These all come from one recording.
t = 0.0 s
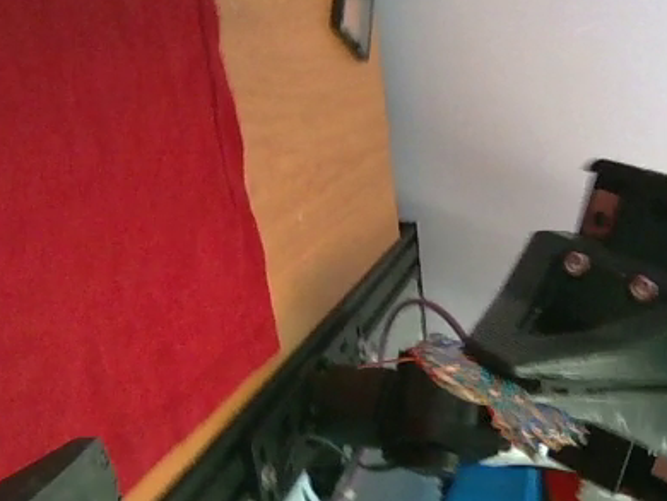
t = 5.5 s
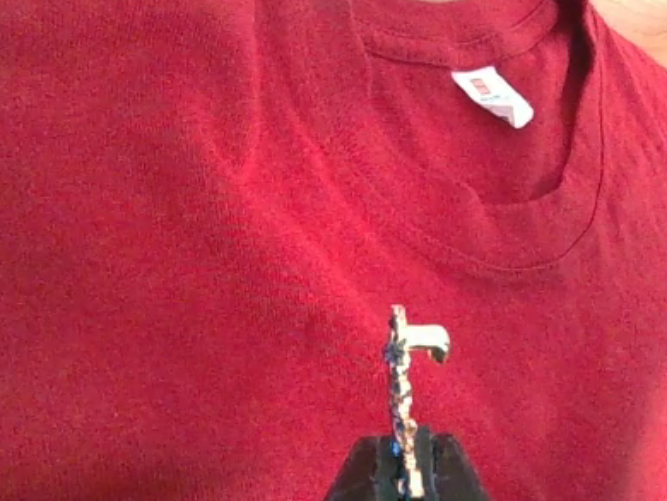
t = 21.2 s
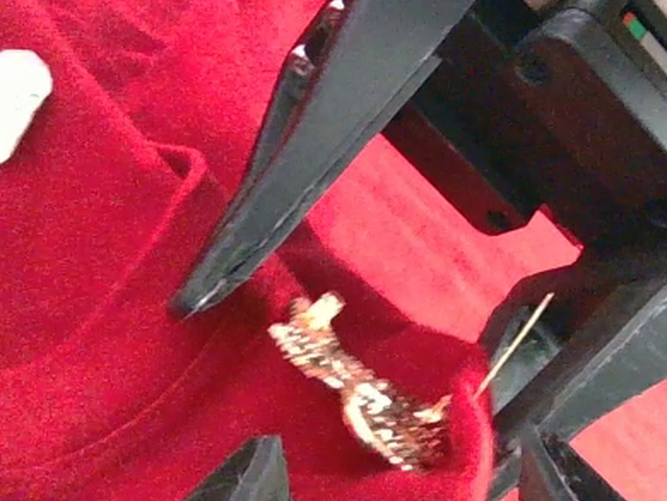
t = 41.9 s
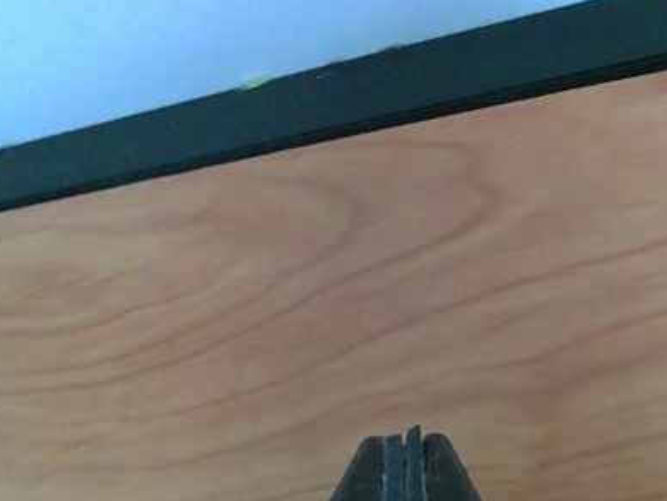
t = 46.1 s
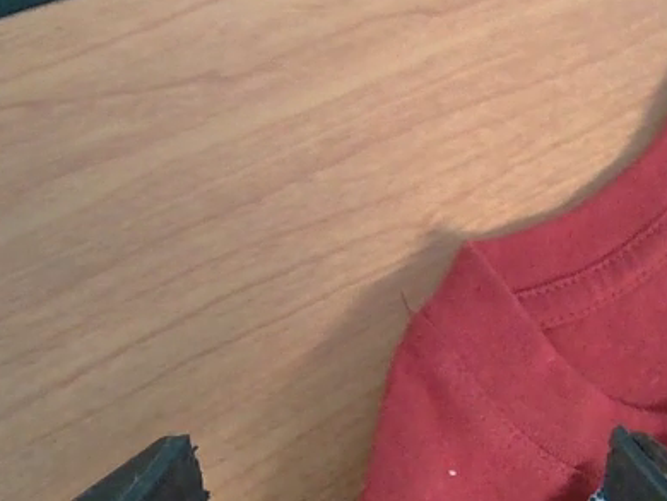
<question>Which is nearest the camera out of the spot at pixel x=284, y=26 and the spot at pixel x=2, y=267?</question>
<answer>When the spot at pixel x=284, y=26 and the spot at pixel x=2, y=267 are compared by distance to the camera, the closer is the spot at pixel x=2, y=267.</answer>
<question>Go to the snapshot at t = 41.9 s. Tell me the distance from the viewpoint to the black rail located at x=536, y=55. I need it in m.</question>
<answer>Along the camera's viewing axis, the black rail located at x=536, y=55 is 0.144 m out.</answer>
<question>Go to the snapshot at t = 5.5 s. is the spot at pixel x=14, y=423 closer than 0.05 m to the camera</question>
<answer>Nope</answer>
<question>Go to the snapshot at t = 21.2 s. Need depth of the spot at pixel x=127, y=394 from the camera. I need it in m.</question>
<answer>The estimated depth of the spot at pixel x=127, y=394 from the camera is 0.130 m.</answer>
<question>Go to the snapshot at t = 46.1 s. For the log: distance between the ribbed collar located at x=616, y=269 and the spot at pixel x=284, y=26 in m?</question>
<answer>A string stretched from the ribbed collar located at x=616, y=269 to the spot at pixel x=284, y=26 would measure 0.111 m.</answer>
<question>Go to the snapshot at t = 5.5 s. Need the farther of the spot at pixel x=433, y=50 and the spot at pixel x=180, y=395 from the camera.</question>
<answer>Given the spot at pixel x=433, y=50 and the spot at pixel x=180, y=395, the farther one from the lens is the spot at pixel x=433, y=50.</answer>
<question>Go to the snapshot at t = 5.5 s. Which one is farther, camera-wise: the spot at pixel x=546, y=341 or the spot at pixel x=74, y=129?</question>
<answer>In terms of distance to the camera, between the spot at pixel x=546, y=341 and the spot at pixel x=74, y=129 the larger belongs to the spot at pixel x=546, y=341.</answer>
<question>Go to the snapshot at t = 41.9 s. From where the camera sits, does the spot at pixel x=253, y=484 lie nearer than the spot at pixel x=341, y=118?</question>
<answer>Yep</answer>
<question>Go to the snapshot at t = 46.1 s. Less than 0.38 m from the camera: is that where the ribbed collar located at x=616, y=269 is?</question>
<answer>Yep</answer>
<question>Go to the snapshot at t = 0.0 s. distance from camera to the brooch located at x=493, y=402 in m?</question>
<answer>The distance between the camera and the brooch located at x=493, y=402 comes out to 0.134 m.</answer>
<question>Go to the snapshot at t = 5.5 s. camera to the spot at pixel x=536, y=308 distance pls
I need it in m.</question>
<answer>The distance between the camera and the spot at pixel x=536, y=308 comes out to 0.198 m.</answer>
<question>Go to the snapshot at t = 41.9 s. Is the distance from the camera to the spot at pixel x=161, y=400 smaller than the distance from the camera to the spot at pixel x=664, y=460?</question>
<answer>Nope</answer>
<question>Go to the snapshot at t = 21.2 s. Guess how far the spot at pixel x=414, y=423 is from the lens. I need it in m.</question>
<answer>Measured from the camera, the spot at pixel x=414, y=423 is 0.111 m away.</answer>
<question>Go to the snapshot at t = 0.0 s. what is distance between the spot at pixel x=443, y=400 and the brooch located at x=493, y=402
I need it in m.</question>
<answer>A straight line from the spot at pixel x=443, y=400 to the brooch located at x=493, y=402 would be 0.334 m long.</answer>
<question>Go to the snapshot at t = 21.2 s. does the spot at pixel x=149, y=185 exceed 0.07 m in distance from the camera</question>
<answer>Yep</answer>
